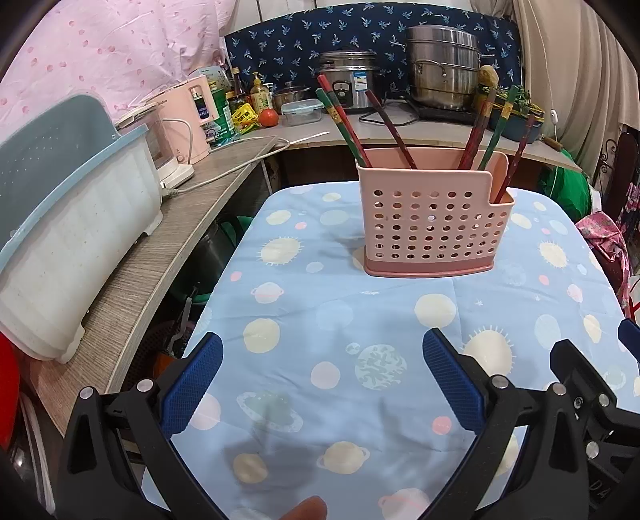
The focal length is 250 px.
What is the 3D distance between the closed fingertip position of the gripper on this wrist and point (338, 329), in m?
0.14

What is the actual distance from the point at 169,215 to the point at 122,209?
12.2cm

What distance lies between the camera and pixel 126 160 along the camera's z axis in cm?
25.4

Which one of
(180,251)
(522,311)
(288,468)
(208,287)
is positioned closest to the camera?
(288,468)

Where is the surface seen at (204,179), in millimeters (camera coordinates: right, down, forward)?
(-257, -176, 479)

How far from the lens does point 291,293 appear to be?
12.20 inches

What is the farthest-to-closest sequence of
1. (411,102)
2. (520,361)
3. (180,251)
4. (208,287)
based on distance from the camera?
1. (411,102)
2. (208,287)
3. (180,251)
4. (520,361)

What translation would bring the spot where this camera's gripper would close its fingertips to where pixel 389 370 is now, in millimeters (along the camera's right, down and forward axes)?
(68, 75, 90)

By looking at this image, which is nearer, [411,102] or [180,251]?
[180,251]

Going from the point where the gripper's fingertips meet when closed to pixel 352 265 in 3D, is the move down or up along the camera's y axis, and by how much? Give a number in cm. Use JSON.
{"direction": "up", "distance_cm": 2.7}

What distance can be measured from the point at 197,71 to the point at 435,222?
1.13 meters

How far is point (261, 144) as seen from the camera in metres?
0.59

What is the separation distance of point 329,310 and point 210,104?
2.100ft

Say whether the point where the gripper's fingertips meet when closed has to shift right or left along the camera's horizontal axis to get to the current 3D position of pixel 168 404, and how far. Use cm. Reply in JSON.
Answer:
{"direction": "left", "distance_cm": 4.9}

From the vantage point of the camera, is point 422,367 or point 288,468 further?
point 422,367

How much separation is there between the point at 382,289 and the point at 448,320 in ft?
0.29

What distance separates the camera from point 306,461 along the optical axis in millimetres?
166

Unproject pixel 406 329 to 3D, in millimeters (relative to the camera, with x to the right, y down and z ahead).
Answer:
(93, 76, 247)

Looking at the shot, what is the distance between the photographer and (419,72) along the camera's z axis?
610mm

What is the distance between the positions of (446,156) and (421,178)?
7.8cm

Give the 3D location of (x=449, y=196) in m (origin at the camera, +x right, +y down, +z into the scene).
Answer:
(0.127, -0.062, 0.215)

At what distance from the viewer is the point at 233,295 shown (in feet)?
1.06

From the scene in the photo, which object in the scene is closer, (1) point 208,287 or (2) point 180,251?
(2) point 180,251

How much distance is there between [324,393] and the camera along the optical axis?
214mm

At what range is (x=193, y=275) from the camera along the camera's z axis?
21.80 inches

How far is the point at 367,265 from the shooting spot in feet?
1.03

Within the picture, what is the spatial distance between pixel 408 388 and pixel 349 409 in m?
0.06
